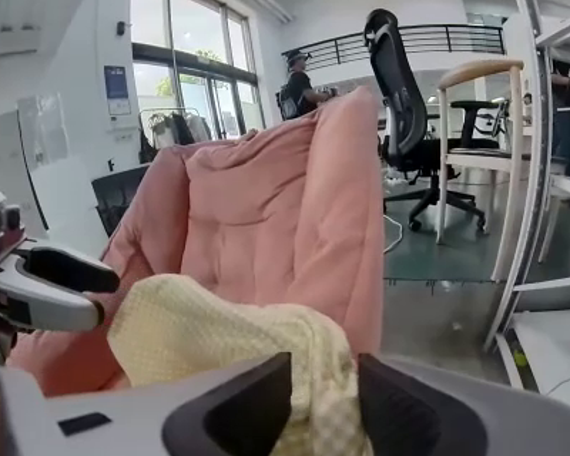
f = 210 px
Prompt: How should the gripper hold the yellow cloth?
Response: Pinch a fold firmly, lift slowly

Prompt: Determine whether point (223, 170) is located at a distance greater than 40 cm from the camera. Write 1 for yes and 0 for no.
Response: 1

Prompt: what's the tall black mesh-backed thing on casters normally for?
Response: It's for sitting on, usually while working at a desk.

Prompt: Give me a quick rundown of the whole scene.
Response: A pale yellow cloth is at the gripper jaws in front of a pink padded seat, with another gripper off to the left. Behind that is a bright, open room with big windows, some seating, a clothes rack and a railing up high. A person in dark clothes and a cap is standing in the background.

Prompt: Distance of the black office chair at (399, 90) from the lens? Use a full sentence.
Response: The distance from the camera to the black office chair at (399, 90) is 90.4 cm.

